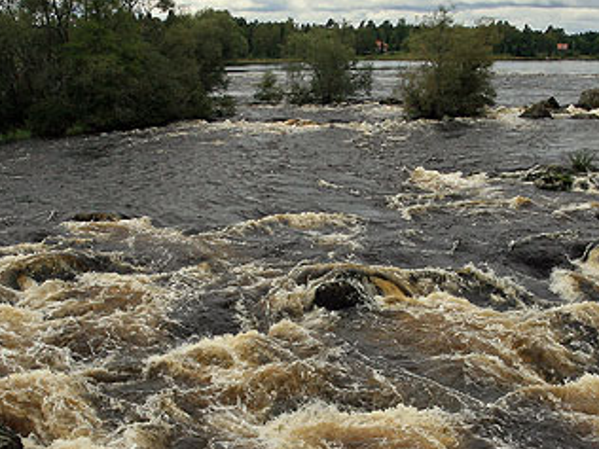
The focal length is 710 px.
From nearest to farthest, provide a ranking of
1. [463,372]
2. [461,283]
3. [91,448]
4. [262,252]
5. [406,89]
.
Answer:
[91,448] < [463,372] < [461,283] < [262,252] < [406,89]

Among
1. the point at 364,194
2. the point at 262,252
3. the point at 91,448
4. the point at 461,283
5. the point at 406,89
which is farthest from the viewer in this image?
the point at 406,89

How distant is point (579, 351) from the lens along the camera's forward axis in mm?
15145

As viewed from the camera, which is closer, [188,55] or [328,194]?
[328,194]

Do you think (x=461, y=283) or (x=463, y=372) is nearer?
(x=463, y=372)

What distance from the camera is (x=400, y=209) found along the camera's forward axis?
29.4 m

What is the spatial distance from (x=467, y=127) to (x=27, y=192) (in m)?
32.7

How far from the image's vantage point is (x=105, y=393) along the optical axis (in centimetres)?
1372

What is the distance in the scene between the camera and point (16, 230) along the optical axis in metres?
26.7

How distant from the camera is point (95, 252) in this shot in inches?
901

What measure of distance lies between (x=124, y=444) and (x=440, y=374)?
21.0ft

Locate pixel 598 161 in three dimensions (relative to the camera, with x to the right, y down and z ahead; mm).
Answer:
(15911, -3288, 37994)

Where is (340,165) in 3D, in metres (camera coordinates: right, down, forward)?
(2.30, -3.18, 40.07)

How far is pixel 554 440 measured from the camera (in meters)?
11.7

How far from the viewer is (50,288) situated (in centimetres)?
1960

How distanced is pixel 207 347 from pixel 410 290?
20.3 ft

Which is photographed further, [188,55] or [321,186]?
[188,55]

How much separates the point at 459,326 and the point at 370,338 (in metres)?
2.20

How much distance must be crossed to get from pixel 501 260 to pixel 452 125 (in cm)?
3503

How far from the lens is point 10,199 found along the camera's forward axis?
32.3m

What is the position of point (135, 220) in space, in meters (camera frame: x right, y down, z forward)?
(-6.30, -0.09, 28.00)

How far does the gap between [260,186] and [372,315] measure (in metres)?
17.9

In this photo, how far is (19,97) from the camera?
55.1m
